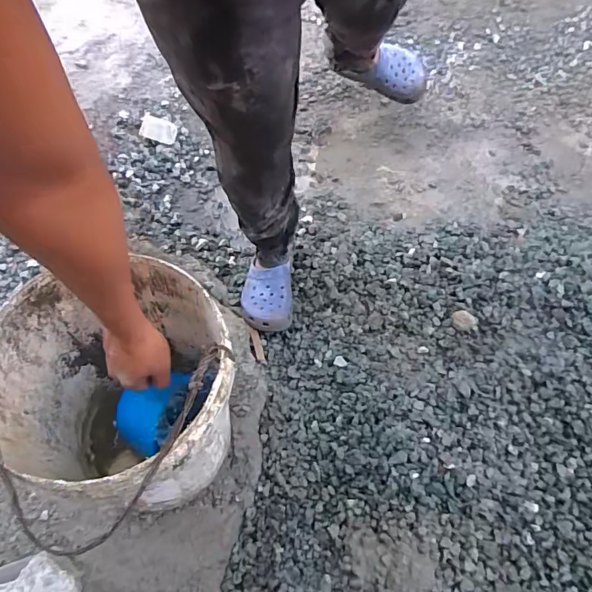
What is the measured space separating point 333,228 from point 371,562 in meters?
0.772

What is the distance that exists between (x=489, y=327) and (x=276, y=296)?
1.482 feet

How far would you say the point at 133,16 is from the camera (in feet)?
4.652

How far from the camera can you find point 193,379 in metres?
0.501

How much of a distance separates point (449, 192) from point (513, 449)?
693 mm

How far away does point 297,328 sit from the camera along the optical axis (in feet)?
3.352

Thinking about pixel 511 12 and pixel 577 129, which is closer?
pixel 577 129

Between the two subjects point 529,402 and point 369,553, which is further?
point 529,402

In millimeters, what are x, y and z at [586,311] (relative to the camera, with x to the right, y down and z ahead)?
(580, 31, 921)

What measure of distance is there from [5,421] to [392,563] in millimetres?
621

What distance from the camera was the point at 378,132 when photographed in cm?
133.6

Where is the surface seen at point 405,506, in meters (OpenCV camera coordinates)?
(0.185, 0.358, 0.756)

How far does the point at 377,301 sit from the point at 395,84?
0.610 metres

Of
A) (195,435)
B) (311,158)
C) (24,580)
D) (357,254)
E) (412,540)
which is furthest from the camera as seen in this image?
(311,158)

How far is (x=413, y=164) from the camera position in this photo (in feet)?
4.218

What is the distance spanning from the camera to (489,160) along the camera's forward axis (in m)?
1.291

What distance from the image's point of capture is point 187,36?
1.637ft

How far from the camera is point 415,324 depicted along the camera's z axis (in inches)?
37.60

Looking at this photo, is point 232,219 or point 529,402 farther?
point 232,219

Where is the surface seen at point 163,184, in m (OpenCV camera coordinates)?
(-0.367, -0.306, 1.215)

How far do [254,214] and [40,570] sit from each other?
2.129 ft

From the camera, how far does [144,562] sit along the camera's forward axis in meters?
0.707

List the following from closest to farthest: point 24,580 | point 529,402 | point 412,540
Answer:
point 24,580 < point 412,540 < point 529,402
